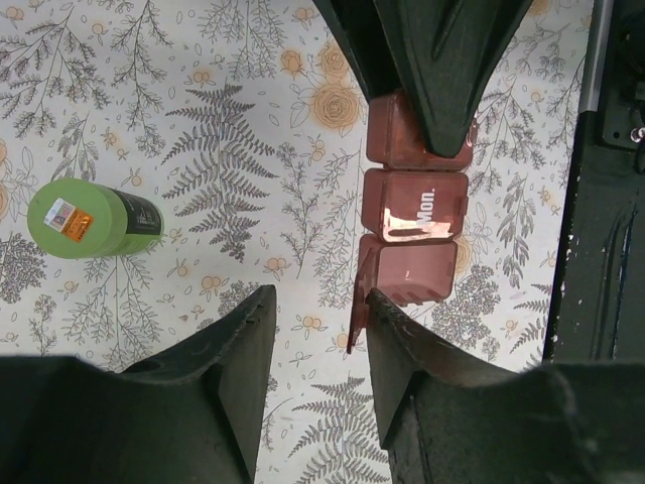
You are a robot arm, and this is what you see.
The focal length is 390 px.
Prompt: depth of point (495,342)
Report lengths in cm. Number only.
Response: 37.4

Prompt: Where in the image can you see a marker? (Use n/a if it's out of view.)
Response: n/a

